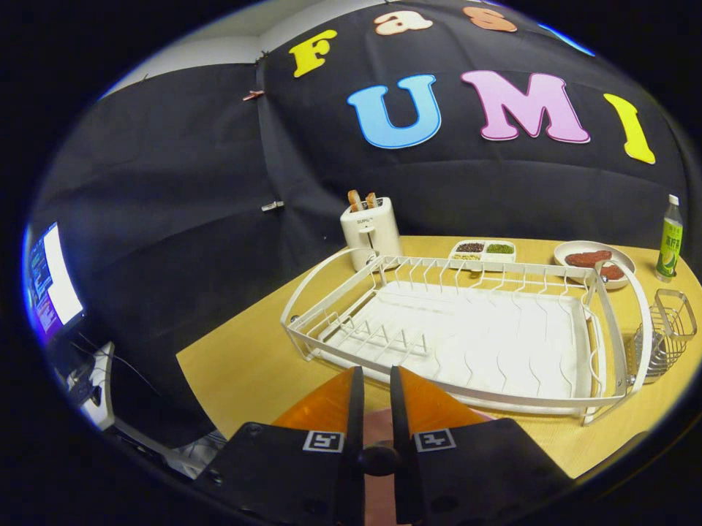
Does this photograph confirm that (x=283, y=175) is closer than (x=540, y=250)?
No

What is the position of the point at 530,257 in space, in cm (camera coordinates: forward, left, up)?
(45.4, -42.3, 2.0)

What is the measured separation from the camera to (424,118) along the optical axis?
0.597 meters

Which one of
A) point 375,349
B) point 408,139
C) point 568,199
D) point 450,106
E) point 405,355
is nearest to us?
point 405,355

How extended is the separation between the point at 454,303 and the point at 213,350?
507 millimetres

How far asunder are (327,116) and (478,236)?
29.89 inches

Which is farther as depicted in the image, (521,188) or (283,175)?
(283,175)

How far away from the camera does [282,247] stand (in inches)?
41.46

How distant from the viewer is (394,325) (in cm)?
36.5

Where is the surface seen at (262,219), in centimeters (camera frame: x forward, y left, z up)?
(97.4, 38.3, 21.5)

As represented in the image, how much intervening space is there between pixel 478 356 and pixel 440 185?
627 millimetres

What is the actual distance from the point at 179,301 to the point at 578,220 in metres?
1.394

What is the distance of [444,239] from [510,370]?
0.554 metres

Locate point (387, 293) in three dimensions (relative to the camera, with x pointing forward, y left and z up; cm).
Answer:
(46.6, -7.1, -6.9)

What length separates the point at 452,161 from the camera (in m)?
0.629

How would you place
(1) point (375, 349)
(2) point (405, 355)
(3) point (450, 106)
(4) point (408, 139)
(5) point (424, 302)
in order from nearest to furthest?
(2) point (405, 355)
(1) point (375, 349)
(5) point (424, 302)
(3) point (450, 106)
(4) point (408, 139)

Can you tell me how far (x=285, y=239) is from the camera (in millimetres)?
1061

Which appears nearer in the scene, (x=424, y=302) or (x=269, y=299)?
(x=424, y=302)

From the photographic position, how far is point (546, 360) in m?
0.190

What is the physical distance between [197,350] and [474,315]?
1.919 feet

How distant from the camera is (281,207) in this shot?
1019mm

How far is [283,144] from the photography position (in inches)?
35.82

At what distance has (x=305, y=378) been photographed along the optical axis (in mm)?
308
